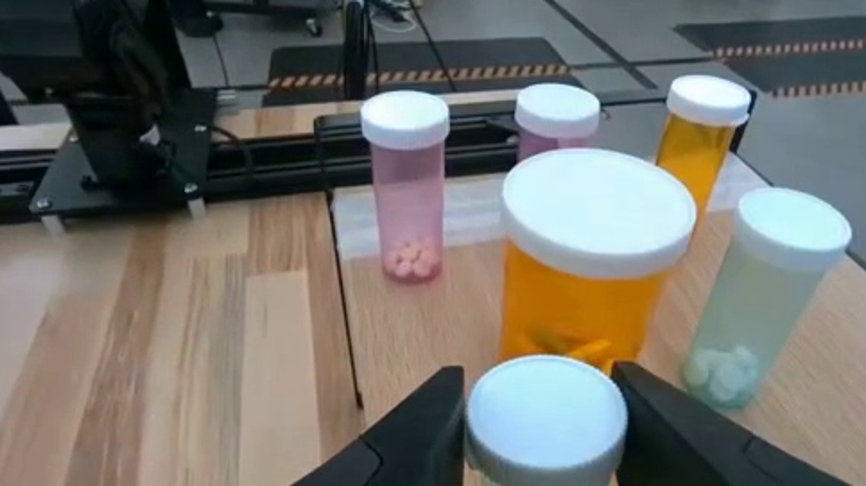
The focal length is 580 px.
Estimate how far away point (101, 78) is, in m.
0.407
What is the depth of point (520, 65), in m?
2.929
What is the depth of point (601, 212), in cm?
13.2
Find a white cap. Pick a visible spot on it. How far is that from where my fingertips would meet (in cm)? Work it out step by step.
Where the fingertips would meet: at (536, 389), depth: about 10.9 cm
White cap: at (597, 208), depth: about 13.4 cm
Ahead = object depth - fingertip depth = 13.4 - 10.9 = 2.5 cm
Right of the fingertips: about 1.7 cm
Down from the fingertips: about -3.7 cm
Distance = sqrt(ahead^2 + right^2 + down^2) = sqrt(2.5^2 + 1.7^2 + (-3.7)^2) = 4.8 cm
